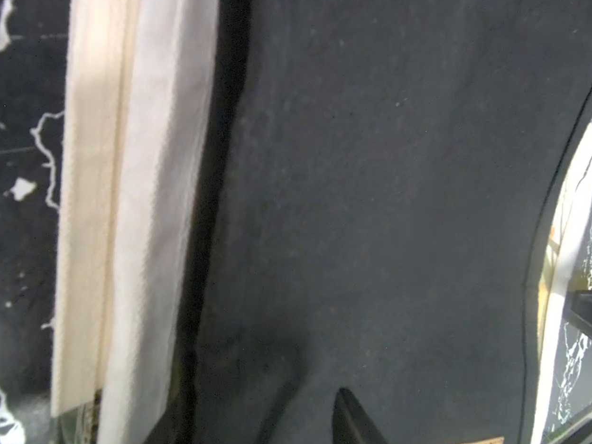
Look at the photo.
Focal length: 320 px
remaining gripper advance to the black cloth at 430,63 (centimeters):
6
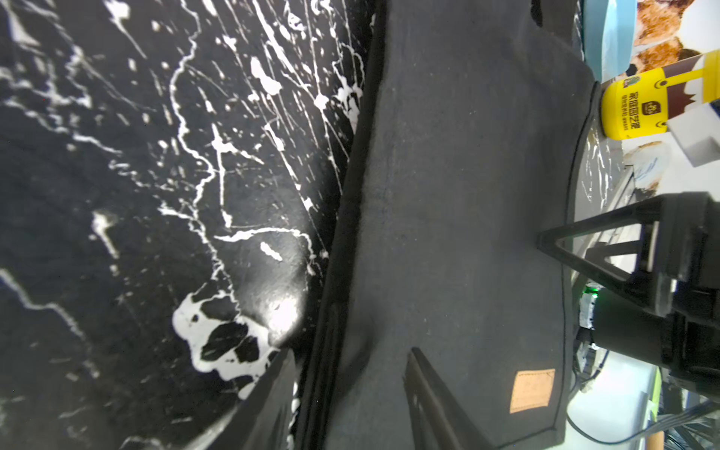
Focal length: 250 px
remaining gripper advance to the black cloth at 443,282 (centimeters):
4
